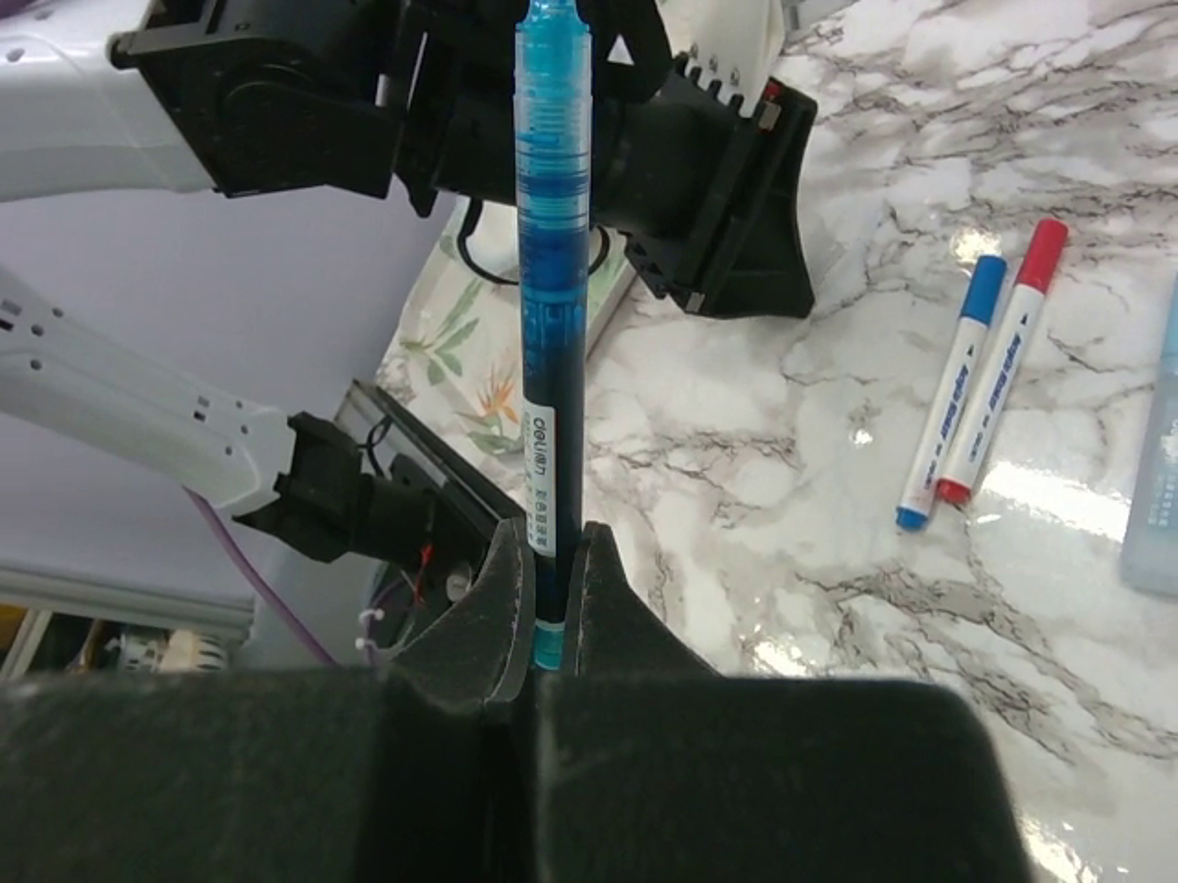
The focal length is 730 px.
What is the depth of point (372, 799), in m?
0.035
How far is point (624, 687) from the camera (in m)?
0.034
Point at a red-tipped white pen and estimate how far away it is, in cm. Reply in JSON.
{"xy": [963, 464], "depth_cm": 29.0}
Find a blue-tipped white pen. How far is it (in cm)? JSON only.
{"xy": [976, 317], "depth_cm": 30.5}
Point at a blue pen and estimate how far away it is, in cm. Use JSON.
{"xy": [554, 65], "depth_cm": 8.4}
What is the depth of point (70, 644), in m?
2.078
